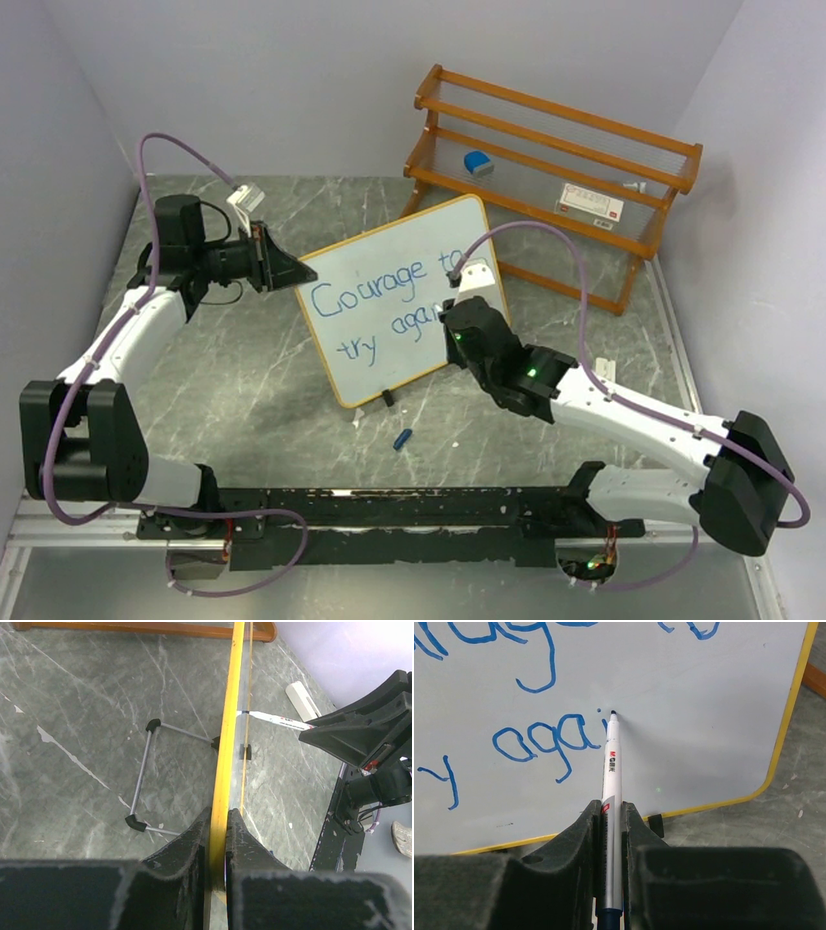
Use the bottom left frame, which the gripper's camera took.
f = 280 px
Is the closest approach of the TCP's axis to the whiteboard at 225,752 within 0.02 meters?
no
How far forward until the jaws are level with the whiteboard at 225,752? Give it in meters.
0.008
